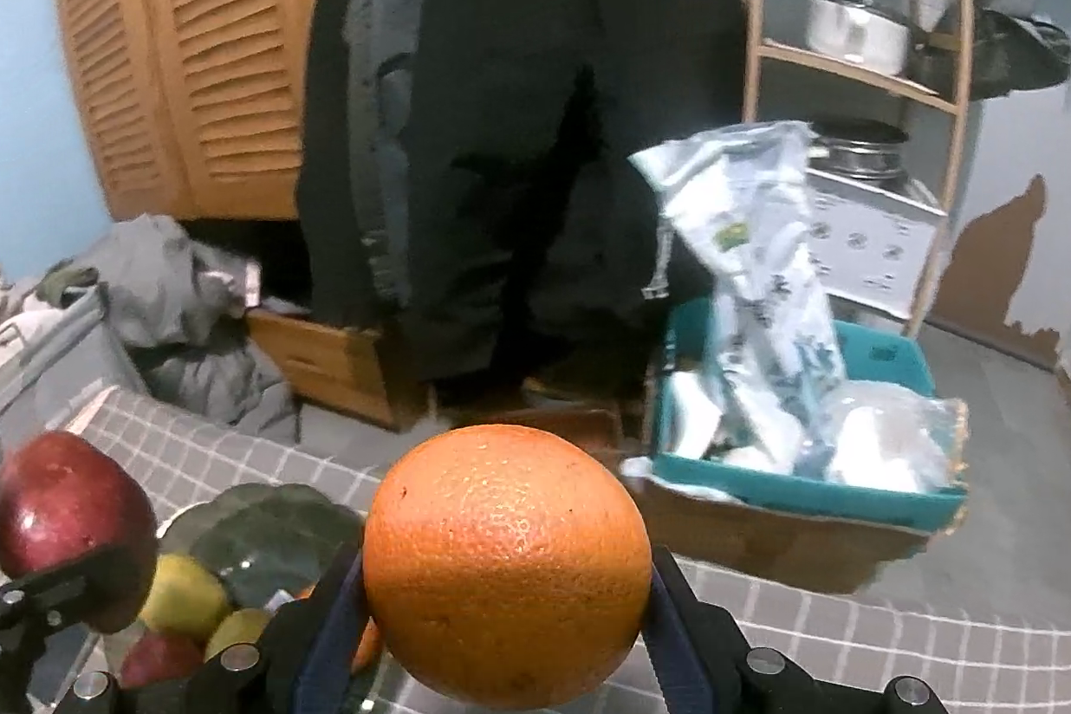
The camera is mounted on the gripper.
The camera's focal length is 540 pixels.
(1) I'd like to know the distance between the apple at (160,656) and the teal bin at (873,355). Measure in m.
Solution: 0.818 m
(2) How broad is the orange at (507,550) (m)?
Solution: 0.056 m
(3) The apple at (160,656) — depth (m)?
Solution: 0.279 m
